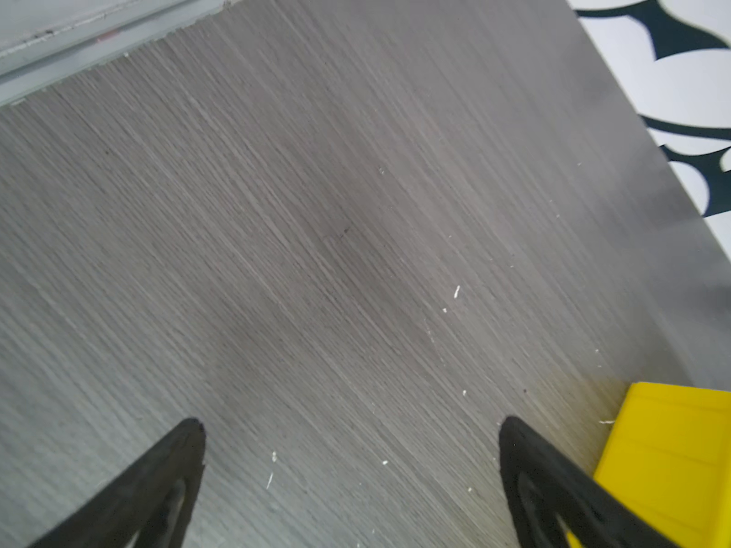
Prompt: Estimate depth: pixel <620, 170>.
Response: around 38.9 cm

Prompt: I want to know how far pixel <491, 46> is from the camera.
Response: around 32.0 cm

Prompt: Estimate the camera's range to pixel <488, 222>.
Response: around 27.0 cm

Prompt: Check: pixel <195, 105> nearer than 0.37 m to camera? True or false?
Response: true

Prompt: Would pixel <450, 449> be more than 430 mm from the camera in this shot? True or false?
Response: false

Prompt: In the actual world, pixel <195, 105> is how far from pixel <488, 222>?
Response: around 23.4 cm

